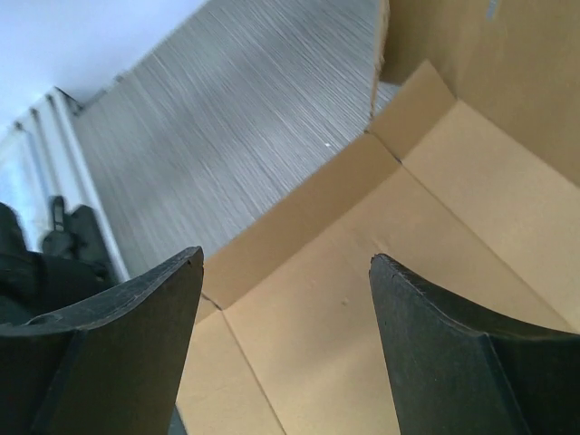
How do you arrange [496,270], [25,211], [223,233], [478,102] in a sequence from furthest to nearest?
[25,211] > [223,233] > [478,102] > [496,270]

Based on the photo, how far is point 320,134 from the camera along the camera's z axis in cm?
30.2

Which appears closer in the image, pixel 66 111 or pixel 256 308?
pixel 256 308

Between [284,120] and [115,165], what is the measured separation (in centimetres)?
19.9

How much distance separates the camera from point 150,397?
9.7 centimetres

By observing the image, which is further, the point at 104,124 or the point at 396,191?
the point at 104,124

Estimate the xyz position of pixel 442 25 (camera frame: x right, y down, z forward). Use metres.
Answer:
(0.098, -0.124, 0.228)

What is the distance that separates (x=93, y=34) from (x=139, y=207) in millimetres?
267

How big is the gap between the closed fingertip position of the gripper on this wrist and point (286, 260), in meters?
0.126

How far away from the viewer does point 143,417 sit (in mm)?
93

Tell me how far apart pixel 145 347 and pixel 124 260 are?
272 mm

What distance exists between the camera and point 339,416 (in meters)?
0.228

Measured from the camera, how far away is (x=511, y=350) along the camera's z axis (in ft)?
0.182

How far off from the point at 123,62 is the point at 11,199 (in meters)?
0.225

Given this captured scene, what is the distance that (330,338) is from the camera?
0.245 m

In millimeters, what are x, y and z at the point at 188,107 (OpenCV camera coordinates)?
(-108, -115, 372)

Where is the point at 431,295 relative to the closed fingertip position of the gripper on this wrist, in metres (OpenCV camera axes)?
(0.041, 0.003, -0.053)

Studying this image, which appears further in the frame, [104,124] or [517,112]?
[104,124]

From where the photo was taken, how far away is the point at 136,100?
409 millimetres

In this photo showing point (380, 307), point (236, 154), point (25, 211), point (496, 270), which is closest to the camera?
point (380, 307)

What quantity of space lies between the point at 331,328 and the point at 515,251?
0.129 metres

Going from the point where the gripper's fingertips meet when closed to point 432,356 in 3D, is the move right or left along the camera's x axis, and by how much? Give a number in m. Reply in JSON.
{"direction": "right", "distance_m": 0.037}

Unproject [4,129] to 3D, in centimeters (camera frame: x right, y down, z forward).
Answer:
(-39.5, -12.1, 48.3)

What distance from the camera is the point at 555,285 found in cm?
20.8

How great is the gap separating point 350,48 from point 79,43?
359 mm

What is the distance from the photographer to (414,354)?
9.8cm

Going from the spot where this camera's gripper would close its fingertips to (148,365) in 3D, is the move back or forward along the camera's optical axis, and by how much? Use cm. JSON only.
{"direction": "back", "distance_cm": 5.4}
